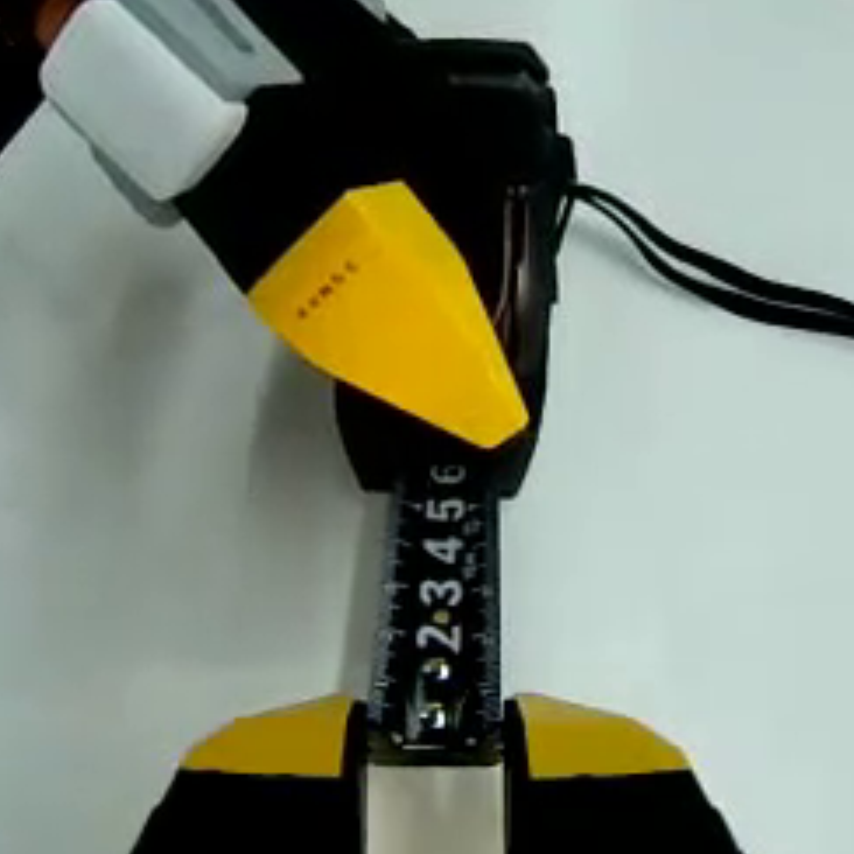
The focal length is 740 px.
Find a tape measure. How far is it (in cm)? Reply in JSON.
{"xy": [435, 677], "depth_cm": 11.9}
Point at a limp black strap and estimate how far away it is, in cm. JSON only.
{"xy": [729, 288], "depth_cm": 22.5}
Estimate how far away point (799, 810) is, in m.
0.120
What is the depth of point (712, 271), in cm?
22.6
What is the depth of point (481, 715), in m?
0.115
